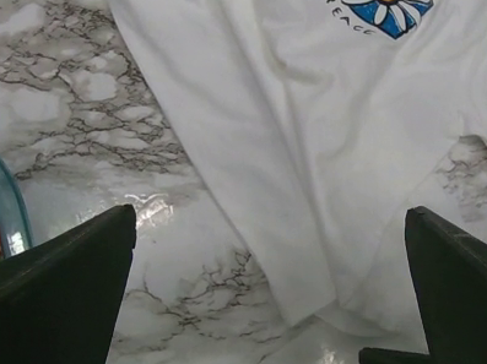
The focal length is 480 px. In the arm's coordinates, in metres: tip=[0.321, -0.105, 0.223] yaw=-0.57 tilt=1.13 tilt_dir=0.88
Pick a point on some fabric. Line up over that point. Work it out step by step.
Fabric: pixel (333, 18)
Going straight down, the gripper lands at: (209, 249)
Gap right in the image ≈ 0.089 m
Gap up in the image ≈ 0.180 m
Image right, in the arm's axes = (cos(yaw), sin(yaw)) = (cos(-0.57), sin(-0.57)) = (0.842, -0.540)
Image up, in the arm's axes = (-sin(yaw), cos(yaw)) = (0.540, 0.842)
Move = gap right × image right + gap up × image up = 0.089 × (0.842, -0.540) + 0.180 × (0.540, 0.842) = (0.172, 0.104) m
Target = tip + move = (0.321, -0.105) + (0.172, 0.104) = (0.493, -0.001) m
Length of the move = √(0.172² + 0.104²) = 0.201 m
Lined up already (within 0.02 m)? 0.201 ≥ 0.02, so no
